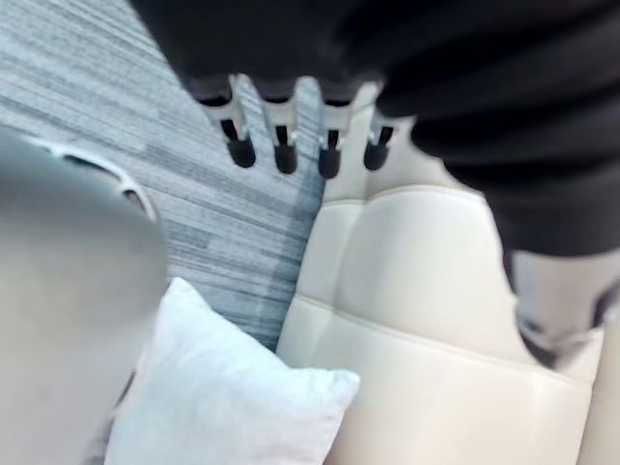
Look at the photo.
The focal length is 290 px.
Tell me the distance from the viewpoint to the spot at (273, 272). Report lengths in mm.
676 mm
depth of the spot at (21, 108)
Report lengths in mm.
464 mm
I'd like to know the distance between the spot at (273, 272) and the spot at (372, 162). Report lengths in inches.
19.8 in
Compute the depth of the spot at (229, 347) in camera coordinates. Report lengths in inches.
16.4 in
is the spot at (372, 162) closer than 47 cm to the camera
Yes
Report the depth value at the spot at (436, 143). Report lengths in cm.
6.7 cm
